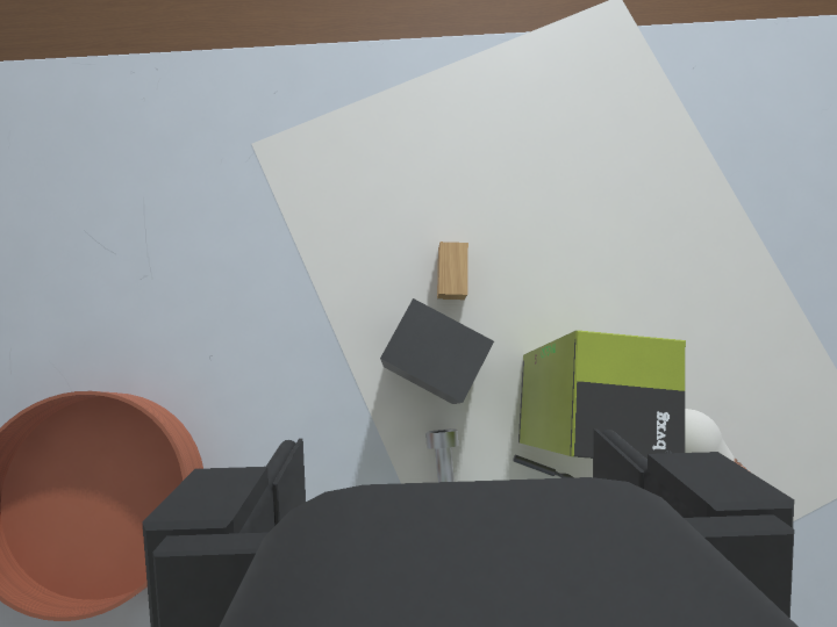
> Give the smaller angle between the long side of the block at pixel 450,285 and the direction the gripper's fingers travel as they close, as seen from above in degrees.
87°.
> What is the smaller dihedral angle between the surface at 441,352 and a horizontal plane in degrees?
0°.
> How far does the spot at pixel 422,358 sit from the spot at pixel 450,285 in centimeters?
8.0 cm.
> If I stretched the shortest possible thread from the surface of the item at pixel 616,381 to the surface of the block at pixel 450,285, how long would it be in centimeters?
6.0 cm.
